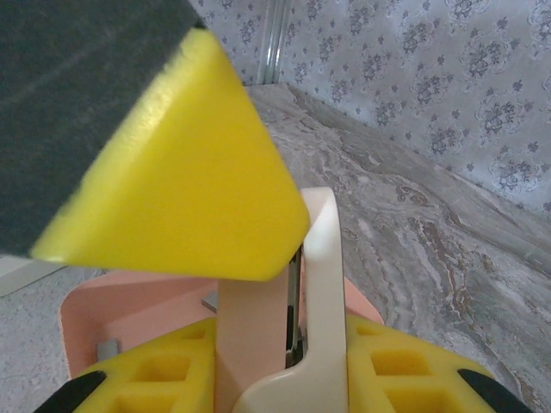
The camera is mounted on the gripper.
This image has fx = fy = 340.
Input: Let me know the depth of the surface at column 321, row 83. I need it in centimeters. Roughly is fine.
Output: 71 cm
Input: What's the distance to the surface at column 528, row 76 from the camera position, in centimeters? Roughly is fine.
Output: 45 cm
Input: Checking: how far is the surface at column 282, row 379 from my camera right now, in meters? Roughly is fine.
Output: 0.07 m
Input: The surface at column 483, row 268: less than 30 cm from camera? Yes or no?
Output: No
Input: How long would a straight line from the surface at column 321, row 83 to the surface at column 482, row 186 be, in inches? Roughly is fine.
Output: 15 in
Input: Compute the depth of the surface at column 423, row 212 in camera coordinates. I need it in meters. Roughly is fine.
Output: 0.43 m
